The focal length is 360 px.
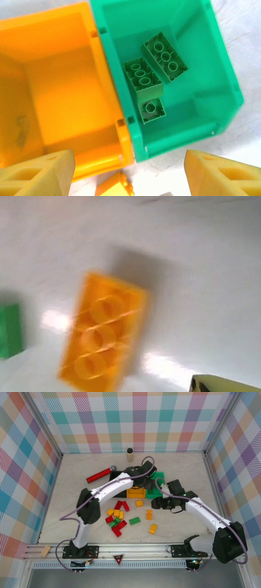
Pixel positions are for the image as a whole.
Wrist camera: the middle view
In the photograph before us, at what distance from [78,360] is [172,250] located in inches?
2.93

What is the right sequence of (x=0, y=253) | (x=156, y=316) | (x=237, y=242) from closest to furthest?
1. (x=237, y=242)
2. (x=156, y=316)
3. (x=0, y=253)

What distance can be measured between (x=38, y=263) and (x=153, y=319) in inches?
3.04

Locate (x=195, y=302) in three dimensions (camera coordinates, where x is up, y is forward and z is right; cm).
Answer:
(-0.3, 18.5, 3.1)

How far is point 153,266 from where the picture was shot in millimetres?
189

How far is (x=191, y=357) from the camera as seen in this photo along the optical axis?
19.1 centimetres

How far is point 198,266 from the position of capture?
0.181 metres

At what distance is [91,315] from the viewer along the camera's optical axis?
0.612 feet

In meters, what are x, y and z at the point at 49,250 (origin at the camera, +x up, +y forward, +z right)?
(0.026, 0.212, -0.048)

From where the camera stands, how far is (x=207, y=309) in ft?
0.601

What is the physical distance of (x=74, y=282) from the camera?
0.685ft

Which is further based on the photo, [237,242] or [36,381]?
[36,381]

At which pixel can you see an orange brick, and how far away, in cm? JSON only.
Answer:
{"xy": [103, 336], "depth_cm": 18.6}

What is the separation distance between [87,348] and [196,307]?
0.191 feet

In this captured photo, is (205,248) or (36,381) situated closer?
(205,248)

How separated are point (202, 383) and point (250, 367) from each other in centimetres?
10.0

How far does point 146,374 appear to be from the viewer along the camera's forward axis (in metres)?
0.202

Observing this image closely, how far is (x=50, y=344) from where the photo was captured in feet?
0.731
